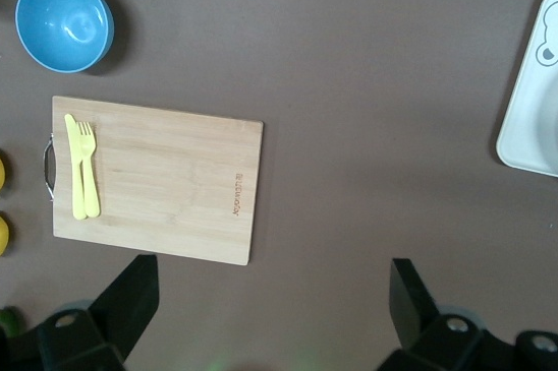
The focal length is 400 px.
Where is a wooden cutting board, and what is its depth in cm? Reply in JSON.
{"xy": [177, 172], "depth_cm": 61.8}
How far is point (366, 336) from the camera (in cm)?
66.2
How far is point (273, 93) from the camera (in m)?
0.59
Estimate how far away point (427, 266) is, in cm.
63.2
